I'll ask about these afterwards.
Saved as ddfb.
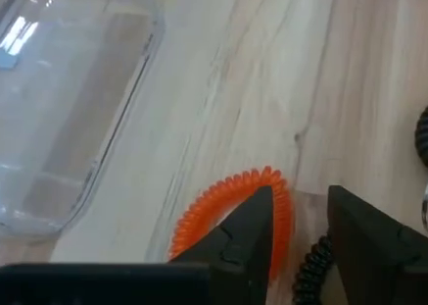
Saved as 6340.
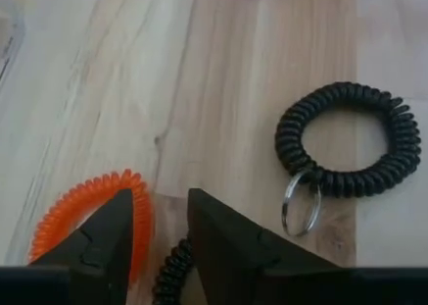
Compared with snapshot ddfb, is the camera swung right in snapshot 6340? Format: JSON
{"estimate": "yes"}
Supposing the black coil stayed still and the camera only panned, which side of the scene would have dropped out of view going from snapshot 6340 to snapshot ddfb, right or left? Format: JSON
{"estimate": "right"}
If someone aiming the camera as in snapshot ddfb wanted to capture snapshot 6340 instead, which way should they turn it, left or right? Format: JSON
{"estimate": "right"}
